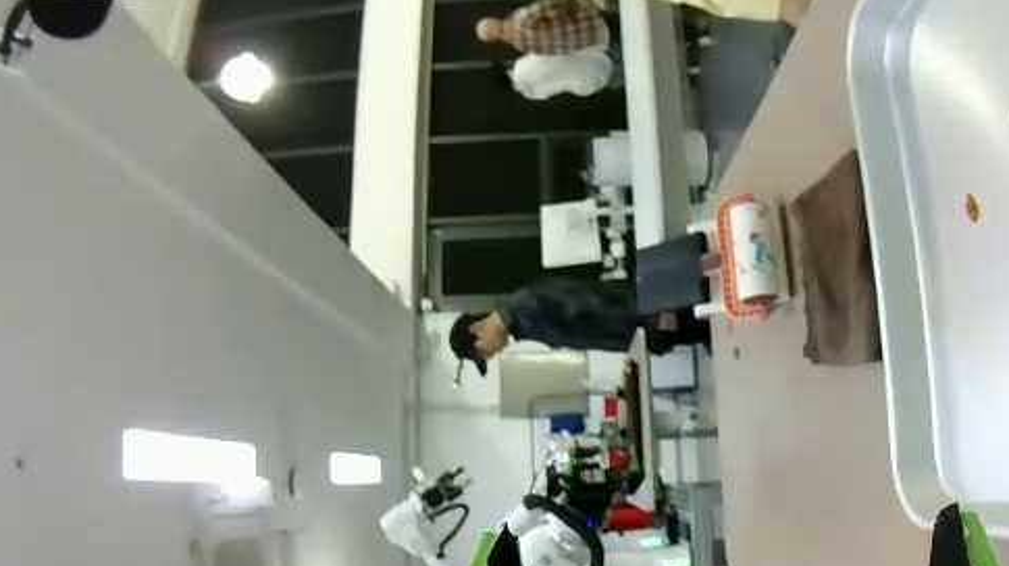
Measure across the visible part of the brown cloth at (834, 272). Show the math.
True size: about 15.9 cm
Edge pixels: (825, 176), (844, 365)
Size in the image = sqrt((844 - 825)^2 + (365 - 176)^2) = 190 px
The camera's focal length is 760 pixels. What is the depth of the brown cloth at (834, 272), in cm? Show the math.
Distance from the camera = focal length * true size / size in the image = 760 * 15.9 / 190 = 63.6 cm
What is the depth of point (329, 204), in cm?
572.8
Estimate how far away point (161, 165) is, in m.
2.494
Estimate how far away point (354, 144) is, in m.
5.786
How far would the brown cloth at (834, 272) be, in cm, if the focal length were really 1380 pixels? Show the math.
Distance from the camera = focal length * true size / size in the image = 1380 * 15.9 / 190 = 115.5 cm
